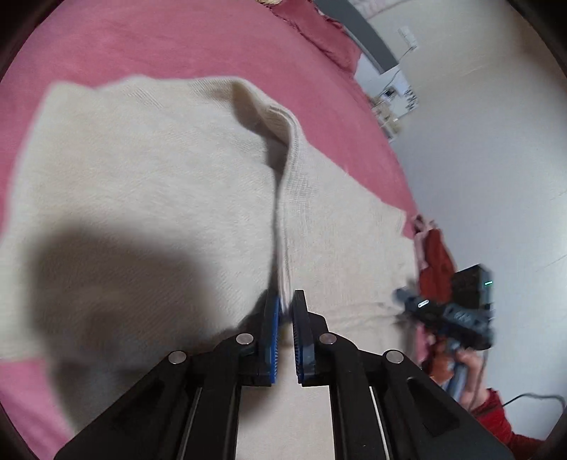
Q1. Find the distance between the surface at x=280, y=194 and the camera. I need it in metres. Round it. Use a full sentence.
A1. The distance from the camera to the surface at x=280, y=194 is 0.15 metres.

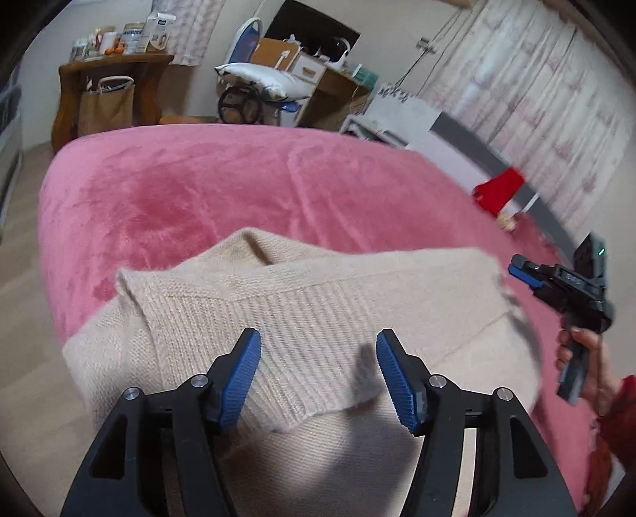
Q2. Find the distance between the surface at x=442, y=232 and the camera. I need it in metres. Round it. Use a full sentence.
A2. The distance from the camera to the surface at x=442, y=232 is 0.42 metres.

